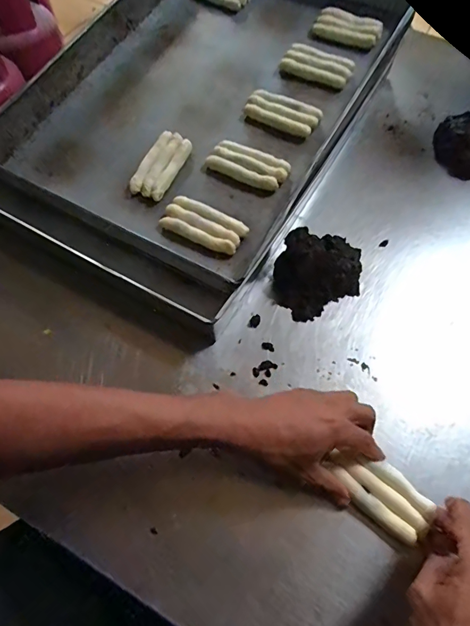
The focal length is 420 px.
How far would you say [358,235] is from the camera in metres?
0.577

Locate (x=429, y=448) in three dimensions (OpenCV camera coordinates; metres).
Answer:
(0.204, 0.142, 0.441)

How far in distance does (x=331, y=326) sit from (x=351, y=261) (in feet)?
0.282

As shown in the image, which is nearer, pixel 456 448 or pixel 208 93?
pixel 456 448

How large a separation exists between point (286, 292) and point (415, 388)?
18.3 cm

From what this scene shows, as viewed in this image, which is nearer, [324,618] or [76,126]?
[324,618]

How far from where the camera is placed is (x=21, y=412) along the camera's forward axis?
29.8 cm

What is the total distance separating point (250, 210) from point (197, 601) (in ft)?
1.421

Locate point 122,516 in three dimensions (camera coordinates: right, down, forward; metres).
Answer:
(-0.109, 0.198, 0.410)

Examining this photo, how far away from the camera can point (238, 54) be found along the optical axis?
68.5cm

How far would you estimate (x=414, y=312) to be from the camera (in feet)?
1.690

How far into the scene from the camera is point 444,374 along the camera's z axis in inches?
18.91

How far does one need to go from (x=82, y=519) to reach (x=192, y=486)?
10.7 cm

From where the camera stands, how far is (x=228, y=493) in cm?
42.5

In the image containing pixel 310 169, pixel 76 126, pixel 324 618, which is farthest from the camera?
pixel 76 126

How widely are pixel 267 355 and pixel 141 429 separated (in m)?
0.200

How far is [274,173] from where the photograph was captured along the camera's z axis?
0.565m

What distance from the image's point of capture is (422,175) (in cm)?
64.7

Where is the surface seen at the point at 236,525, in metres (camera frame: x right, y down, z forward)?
(0.001, 0.208, 0.414)

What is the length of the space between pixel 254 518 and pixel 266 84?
60.9 centimetres

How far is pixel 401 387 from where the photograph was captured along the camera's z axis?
0.472 metres

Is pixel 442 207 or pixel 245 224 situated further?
pixel 442 207

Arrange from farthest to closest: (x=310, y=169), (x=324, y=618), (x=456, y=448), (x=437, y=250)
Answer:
(x=437, y=250) > (x=310, y=169) > (x=456, y=448) > (x=324, y=618)
